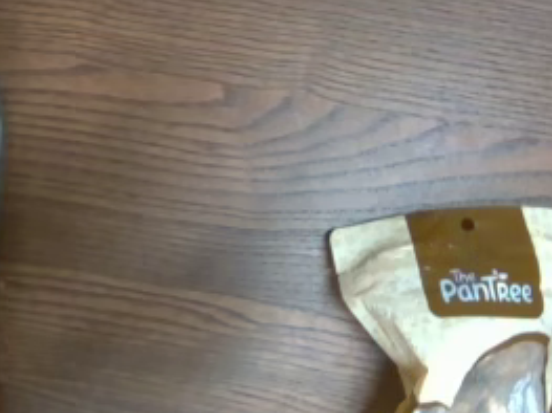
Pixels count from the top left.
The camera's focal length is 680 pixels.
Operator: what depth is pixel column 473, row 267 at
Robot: About 380 mm.
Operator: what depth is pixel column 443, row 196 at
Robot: About 418 mm.
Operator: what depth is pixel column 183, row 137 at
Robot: About 406 mm.
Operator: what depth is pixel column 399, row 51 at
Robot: About 419 mm.
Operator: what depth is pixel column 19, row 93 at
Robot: About 399 mm.
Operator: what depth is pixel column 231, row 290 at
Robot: About 404 mm.
